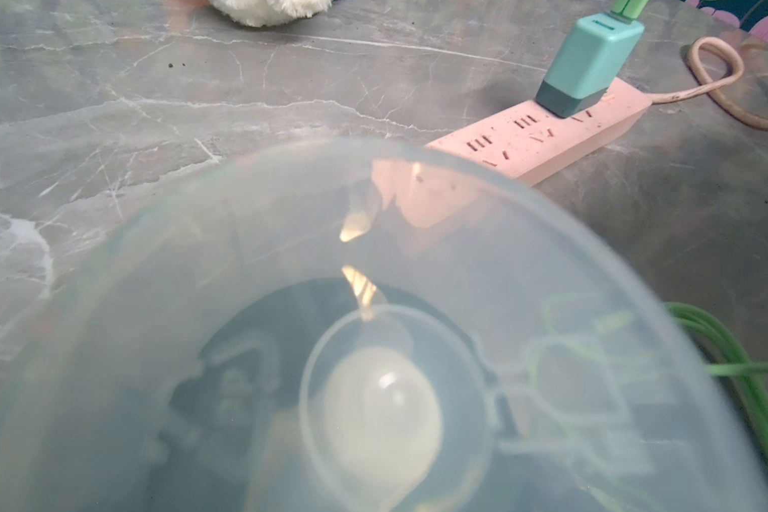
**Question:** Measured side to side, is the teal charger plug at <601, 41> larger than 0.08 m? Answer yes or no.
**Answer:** no

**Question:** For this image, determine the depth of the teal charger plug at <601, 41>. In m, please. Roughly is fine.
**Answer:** roughly 0.19 m

